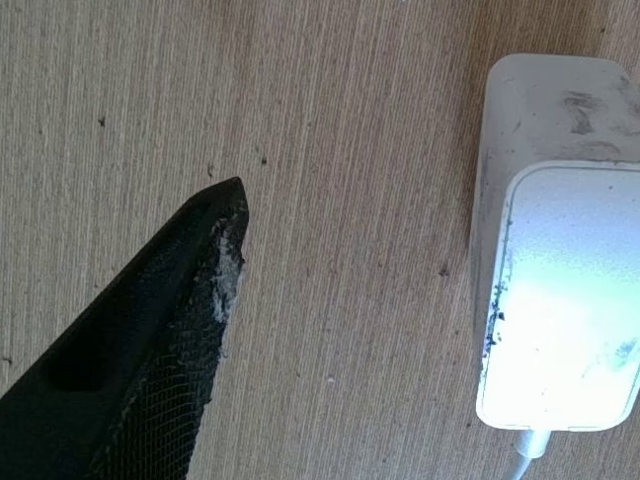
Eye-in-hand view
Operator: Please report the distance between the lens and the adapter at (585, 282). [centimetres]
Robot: 9.3 centimetres
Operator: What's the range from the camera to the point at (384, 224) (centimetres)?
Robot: 15.5 centimetres
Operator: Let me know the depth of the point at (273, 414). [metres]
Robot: 0.174 metres
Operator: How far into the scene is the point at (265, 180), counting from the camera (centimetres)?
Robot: 15.6 centimetres
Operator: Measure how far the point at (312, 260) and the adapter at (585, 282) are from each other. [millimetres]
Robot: 79 millimetres
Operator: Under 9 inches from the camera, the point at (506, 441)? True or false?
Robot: true
